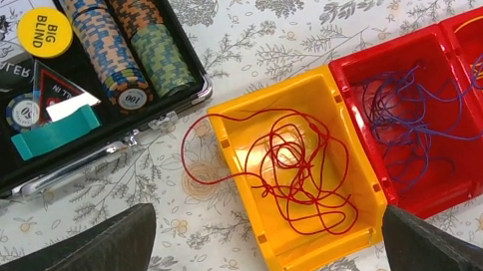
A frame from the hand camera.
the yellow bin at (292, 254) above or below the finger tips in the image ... below
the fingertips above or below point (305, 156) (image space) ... below
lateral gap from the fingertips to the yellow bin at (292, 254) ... 2.1 cm right
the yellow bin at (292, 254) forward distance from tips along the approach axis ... 10.0 cm
